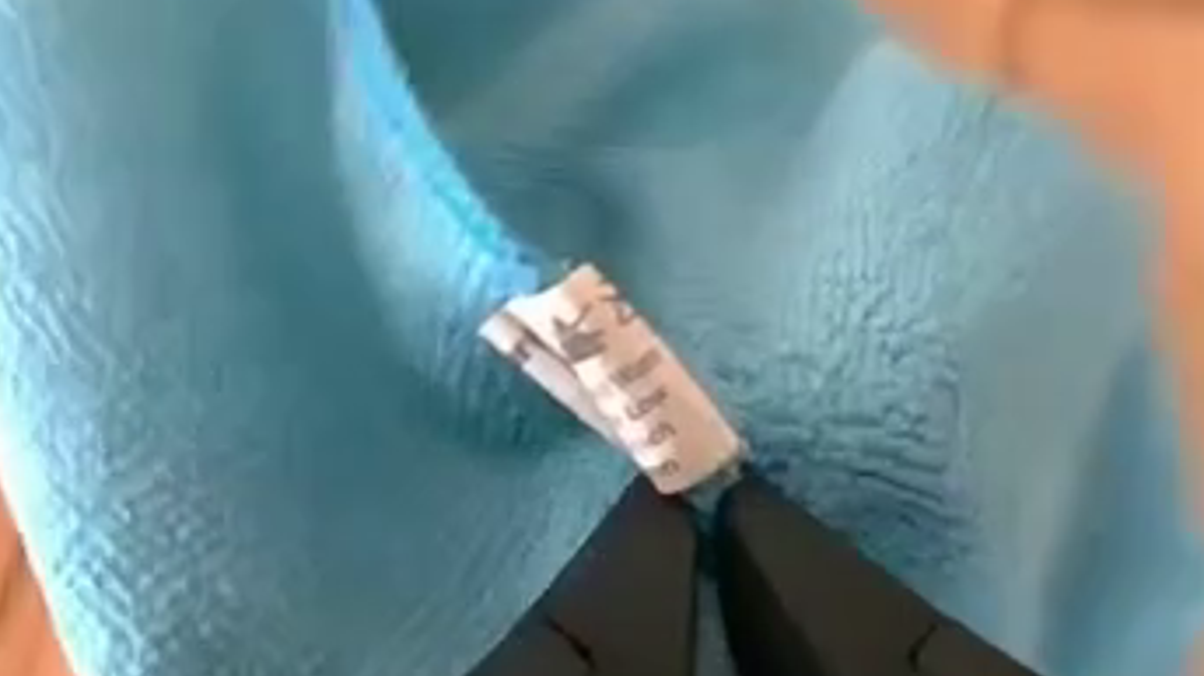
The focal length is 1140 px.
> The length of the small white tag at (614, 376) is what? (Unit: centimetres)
2.8
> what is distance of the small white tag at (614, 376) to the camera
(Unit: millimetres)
109
